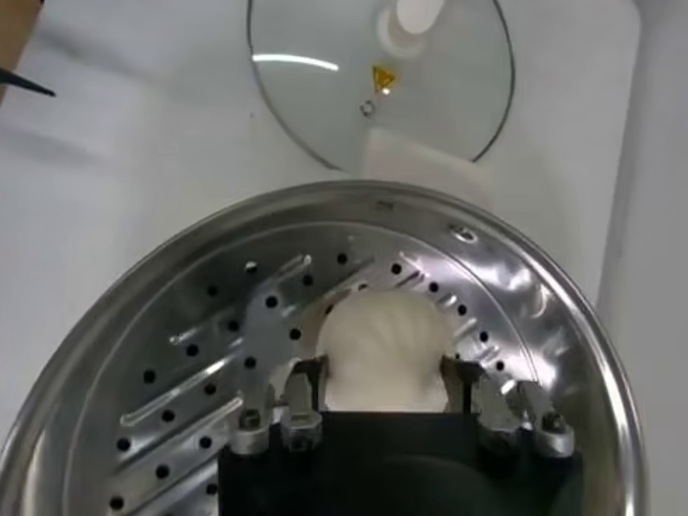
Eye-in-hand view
In the real scene, the spot at pixel (76,175) and the spot at pixel (310,269) are separated by 0.24 m, point to point.
Along the camera's viewing axis, the spot at pixel (293,110) is 0.43 m out.
Of the spot at pixel (666,72) and the spot at pixel (76,175), the one sitting further away is the spot at pixel (666,72).
Along the optical axis, the spot at pixel (243,77) is offset behind the spot at pixel (556,379) by 0.16 m.
A string stretched from the spot at pixel (666,72) to the spot at pixel (556,379) would measure 0.47 m.
Measured point to point, the spot at pixel (393,265) and the spot at pixel (243,77) are 0.26 m apart.
